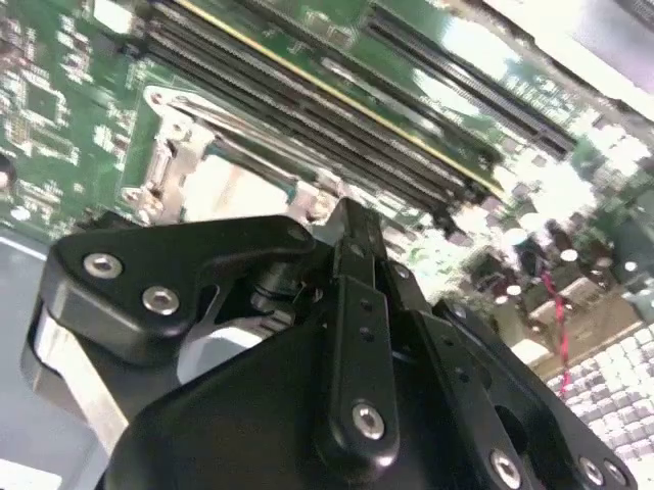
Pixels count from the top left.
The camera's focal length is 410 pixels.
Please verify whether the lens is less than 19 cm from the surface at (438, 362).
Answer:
yes
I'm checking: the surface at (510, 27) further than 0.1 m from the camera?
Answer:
no
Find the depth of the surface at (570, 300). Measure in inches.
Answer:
7.3 in
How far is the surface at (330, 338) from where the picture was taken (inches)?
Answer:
3.3 in
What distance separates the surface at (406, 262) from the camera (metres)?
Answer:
0.204 m
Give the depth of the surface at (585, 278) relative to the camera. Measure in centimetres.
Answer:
17.7 cm
